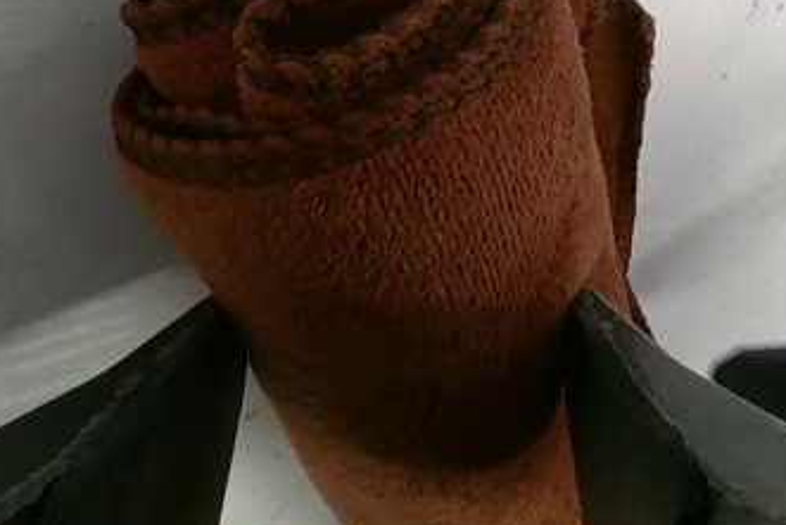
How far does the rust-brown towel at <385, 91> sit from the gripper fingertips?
around 54 mm
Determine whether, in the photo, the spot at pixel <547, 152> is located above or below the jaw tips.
above
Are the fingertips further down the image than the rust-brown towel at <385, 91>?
yes
